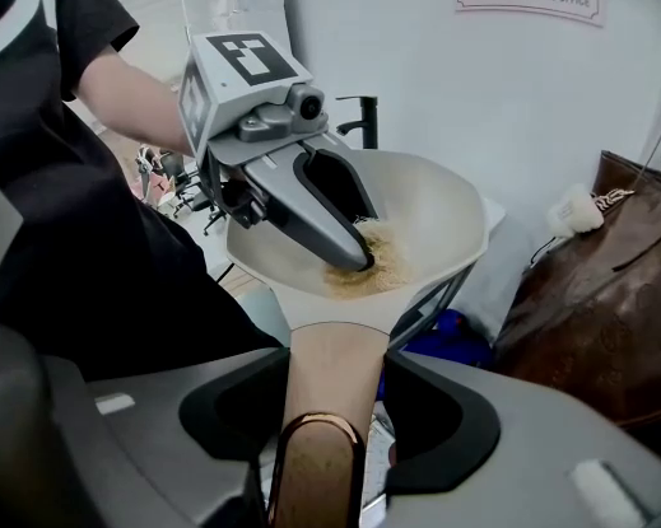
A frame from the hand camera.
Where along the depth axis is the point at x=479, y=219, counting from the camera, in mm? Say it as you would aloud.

One hundred thirty-nine millimetres

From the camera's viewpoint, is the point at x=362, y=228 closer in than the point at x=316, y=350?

No

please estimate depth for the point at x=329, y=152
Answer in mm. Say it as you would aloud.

One hundred thirty-eight millimetres

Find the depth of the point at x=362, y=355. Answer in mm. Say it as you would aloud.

Ninety millimetres

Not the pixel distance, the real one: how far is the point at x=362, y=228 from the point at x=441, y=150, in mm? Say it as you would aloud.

Four hundred eight millimetres

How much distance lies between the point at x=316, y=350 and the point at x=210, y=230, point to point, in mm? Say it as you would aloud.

Three thousand seventy-two millimetres

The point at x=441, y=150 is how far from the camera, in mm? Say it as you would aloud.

Three hundred sixty millimetres

